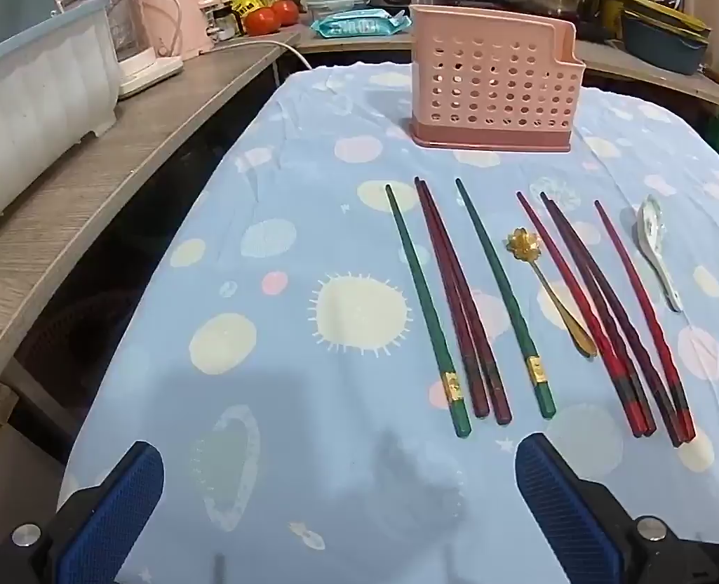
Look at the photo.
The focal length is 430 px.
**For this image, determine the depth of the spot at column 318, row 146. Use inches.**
17.4 inches.

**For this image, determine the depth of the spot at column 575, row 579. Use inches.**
2.7 inches.

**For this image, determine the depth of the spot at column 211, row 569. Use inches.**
6.8 inches.

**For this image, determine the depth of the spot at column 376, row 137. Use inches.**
17.7 inches.

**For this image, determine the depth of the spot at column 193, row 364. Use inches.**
10.3 inches.

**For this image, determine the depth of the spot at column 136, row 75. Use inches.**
22.8 inches.

